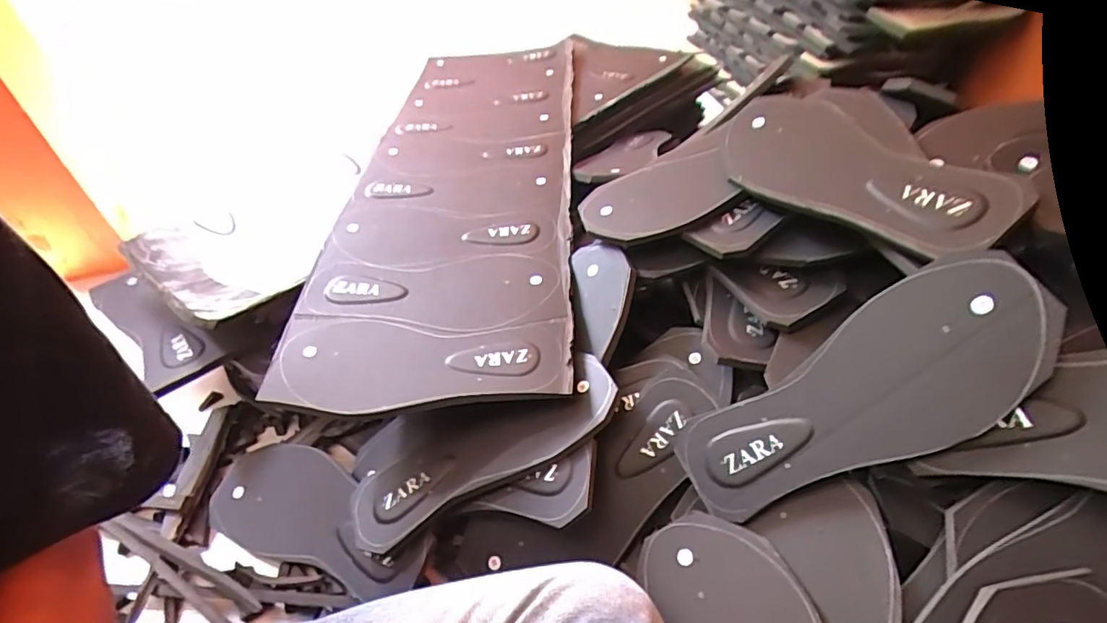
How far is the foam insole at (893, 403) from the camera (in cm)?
37.3
